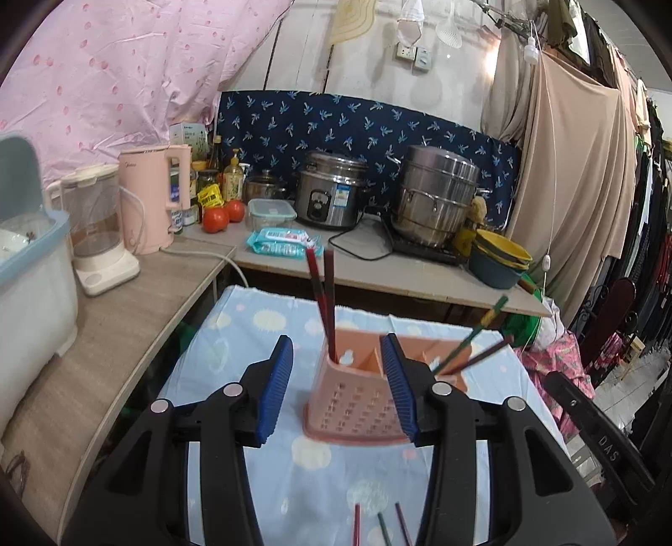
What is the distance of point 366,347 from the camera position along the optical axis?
0.925 feet

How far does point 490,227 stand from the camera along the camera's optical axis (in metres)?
0.975

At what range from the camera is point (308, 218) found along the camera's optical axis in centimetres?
87.0

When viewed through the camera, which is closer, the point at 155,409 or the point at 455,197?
the point at 155,409

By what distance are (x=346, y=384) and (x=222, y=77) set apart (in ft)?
3.930

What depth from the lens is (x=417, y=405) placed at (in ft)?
0.232

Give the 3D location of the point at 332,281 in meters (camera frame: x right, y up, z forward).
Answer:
(-0.003, -0.006, 0.191)

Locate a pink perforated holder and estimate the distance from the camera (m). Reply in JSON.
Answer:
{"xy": [357, 403], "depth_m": 0.241}

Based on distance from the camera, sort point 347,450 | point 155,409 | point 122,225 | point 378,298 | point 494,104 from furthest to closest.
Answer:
1. point 494,104
2. point 378,298
3. point 122,225
4. point 347,450
5. point 155,409

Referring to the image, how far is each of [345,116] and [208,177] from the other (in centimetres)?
61.0

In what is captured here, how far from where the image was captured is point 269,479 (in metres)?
0.216

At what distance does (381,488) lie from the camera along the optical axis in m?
0.227

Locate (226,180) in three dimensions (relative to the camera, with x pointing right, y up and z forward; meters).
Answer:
(-0.426, 0.355, 0.892)

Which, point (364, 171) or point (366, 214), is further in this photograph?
point (366, 214)

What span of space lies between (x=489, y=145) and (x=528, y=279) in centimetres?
73.1

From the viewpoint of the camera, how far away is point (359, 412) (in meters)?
0.249

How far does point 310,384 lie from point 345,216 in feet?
2.150

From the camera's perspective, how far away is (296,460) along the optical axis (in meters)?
0.245
